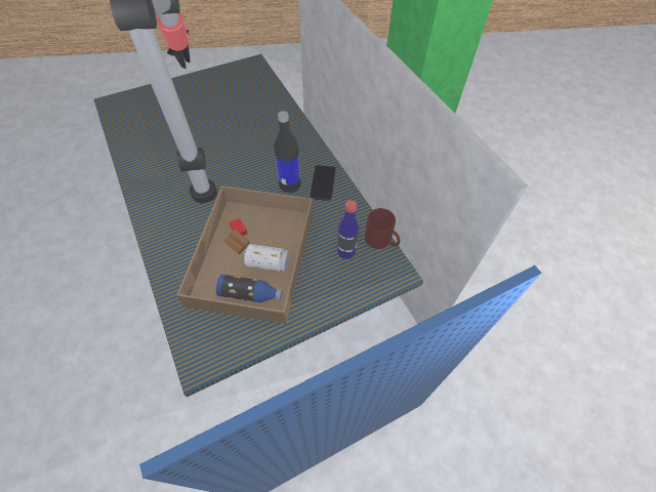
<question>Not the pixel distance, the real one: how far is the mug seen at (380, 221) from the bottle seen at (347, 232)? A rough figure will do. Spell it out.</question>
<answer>Twenty centimetres.</answer>
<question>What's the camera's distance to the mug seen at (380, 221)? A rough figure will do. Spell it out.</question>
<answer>One hundred thirty-one centimetres.</answer>
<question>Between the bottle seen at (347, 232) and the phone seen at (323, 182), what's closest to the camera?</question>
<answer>The bottle.</answer>
